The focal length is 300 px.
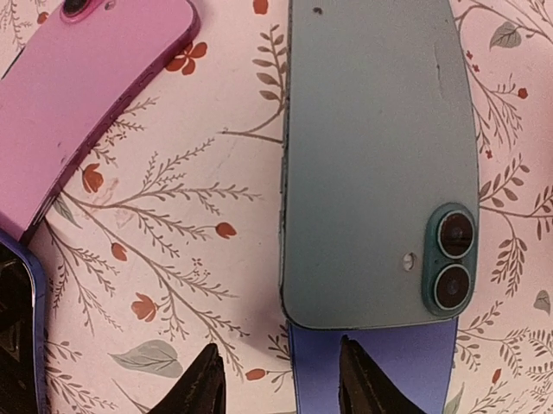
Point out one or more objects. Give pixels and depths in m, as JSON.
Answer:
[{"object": "blue phone", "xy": [419, 364], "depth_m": 0.104}, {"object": "teal phone", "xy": [373, 155], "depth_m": 0.090}]

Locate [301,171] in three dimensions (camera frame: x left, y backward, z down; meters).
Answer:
(-0.007, -0.089, -0.010)

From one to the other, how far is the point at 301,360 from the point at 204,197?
0.236ft

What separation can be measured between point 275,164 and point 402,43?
68mm

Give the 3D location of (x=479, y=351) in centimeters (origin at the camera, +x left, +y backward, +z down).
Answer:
(-10.0, -11.0, 7.2)

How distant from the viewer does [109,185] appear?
0.101 m

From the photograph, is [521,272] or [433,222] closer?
[433,222]

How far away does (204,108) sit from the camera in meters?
0.101

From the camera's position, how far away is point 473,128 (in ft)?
0.307

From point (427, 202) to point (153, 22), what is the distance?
0.120 meters

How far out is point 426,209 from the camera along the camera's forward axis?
9.0cm

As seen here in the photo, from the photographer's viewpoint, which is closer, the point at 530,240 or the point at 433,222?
the point at 433,222

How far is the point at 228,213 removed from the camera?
0.103m

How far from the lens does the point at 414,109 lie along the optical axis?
0.092m

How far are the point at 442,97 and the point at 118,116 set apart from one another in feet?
0.404

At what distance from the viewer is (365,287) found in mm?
88

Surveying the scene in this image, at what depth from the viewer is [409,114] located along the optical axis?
9.2 cm
